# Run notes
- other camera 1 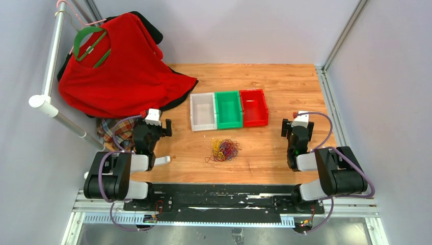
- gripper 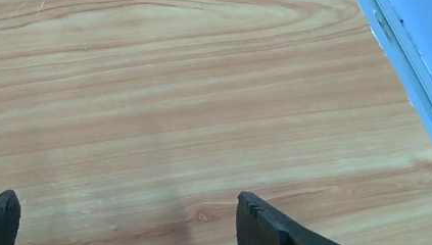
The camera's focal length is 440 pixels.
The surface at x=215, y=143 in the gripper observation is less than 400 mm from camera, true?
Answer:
Yes
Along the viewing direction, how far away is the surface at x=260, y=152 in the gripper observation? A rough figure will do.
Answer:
~228 mm
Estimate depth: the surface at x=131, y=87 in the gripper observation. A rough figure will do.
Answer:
~220 mm
